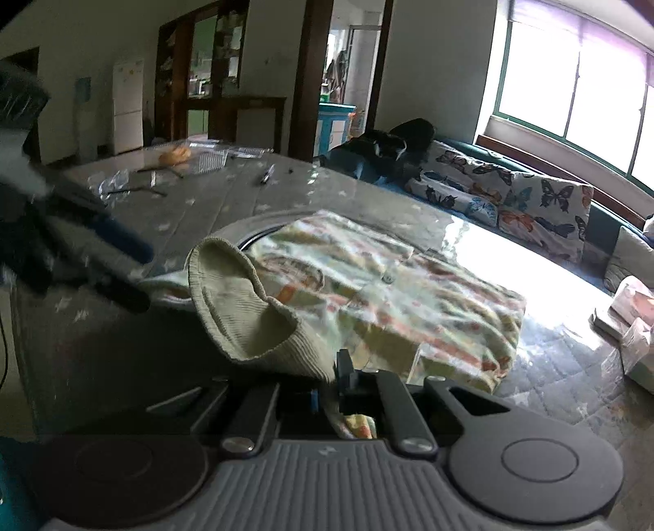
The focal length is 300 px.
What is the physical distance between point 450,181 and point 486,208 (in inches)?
11.15

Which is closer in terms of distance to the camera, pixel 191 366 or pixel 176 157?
pixel 191 366

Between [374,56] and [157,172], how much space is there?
14.230ft

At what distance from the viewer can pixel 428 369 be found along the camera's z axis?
0.231m

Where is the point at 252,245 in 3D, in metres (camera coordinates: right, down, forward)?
(-0.089, -0.046, 0.360)

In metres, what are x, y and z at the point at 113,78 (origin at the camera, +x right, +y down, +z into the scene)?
(-2.965, -2.870, 2.728)

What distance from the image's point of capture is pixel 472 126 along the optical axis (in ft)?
5.655

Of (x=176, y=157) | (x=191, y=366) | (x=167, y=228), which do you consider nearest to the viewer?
(x=191, y=366)

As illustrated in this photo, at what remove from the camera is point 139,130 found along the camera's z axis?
3579mm

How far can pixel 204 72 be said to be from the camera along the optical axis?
3.824 m

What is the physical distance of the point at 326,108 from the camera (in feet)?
9.961

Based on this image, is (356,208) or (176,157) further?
(176,157)

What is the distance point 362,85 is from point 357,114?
19.25 inches

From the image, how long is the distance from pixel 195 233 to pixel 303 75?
2.631m

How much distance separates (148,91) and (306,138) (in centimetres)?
325.9

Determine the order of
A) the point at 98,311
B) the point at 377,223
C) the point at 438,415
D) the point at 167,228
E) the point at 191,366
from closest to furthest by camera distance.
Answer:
the point at 438,415
the point at 191,366
the point at 98,311
the point at 167,228
the point at 377,223

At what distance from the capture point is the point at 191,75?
12.114 ft

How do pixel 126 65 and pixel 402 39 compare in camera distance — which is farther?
pixel 126 65

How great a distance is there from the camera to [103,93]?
2936mm

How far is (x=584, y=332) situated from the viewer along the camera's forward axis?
1.020 feet

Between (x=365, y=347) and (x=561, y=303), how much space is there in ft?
1.147

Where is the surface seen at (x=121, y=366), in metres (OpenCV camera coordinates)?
(-0.168, 0.068, 0.203)

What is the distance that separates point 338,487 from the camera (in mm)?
47
